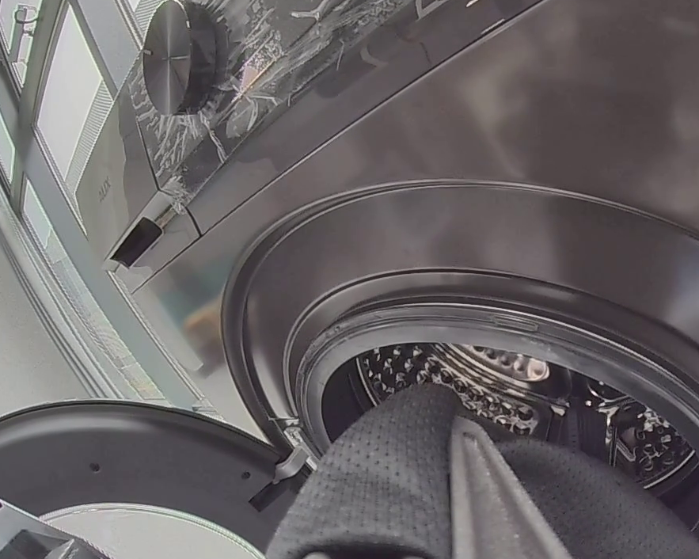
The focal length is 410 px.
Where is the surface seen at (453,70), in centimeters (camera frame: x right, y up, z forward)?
(3.5, 7.3, 12.8)

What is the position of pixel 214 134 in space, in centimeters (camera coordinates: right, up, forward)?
(-7.2, 7.3, 20.5)

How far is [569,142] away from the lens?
12.2 centimetres

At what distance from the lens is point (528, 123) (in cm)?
12.6

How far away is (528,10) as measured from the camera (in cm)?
10.4

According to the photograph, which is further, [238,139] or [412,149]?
[238,139]

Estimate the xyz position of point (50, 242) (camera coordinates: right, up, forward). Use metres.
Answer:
(-2.371, 0.198, 2.964)

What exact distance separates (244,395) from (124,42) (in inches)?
53.47

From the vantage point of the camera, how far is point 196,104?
197 millimetres

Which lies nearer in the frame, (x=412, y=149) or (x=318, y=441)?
(x=412, y=149)

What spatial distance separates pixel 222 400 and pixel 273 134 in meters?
0.320

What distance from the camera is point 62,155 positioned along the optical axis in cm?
209.5

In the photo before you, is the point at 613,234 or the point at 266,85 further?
the point at 266,85

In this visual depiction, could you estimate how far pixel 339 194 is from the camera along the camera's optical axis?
0.627 feet

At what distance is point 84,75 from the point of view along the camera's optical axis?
1558mm

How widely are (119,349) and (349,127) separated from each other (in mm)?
3313

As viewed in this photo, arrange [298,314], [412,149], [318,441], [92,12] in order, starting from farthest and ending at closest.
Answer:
[92,12] > [318,441] > [298,314] > [412,149]

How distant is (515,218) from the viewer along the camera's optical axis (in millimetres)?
153

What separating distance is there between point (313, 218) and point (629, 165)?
5.90 inches

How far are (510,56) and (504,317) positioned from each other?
118 mm

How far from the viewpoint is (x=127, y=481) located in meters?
0.329

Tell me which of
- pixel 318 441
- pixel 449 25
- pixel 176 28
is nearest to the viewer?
pixel 449 25

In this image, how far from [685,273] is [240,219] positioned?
227 mm
